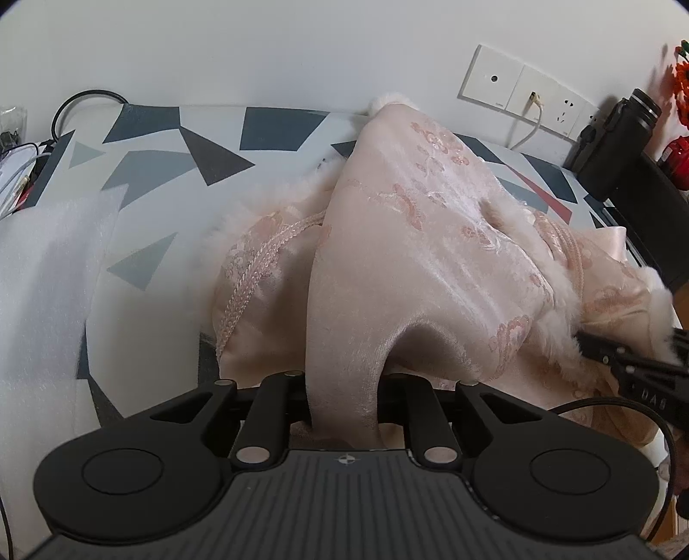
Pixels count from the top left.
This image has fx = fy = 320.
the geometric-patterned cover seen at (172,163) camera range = 28.5 centimeters
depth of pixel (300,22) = 29.7 centimeters
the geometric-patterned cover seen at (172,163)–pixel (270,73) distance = 18.6 centimeters
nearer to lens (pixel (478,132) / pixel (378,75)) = pixel (378,75)
